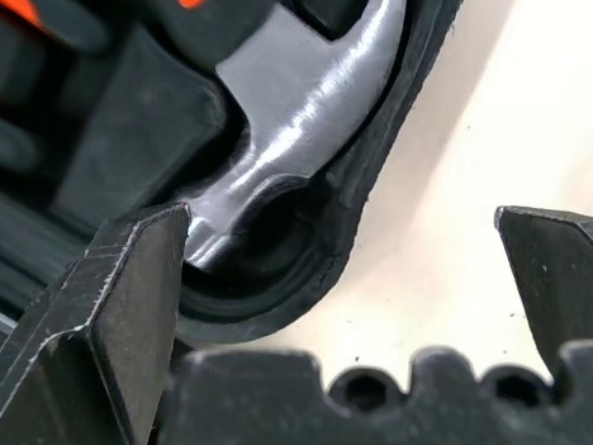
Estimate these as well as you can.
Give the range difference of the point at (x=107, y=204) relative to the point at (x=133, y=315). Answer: My estimate is 5.8 cm.
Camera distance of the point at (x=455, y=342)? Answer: Around 13.5 cm.
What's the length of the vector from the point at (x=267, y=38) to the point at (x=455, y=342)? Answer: Roughly 9.4 cm in a straight line.
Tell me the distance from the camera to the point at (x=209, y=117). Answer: It's about 12.6 cm away.
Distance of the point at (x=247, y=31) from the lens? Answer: It's roughly 12.2 cm from the lens.
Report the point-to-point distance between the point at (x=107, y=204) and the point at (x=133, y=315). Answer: It comes to 6.6 cm.
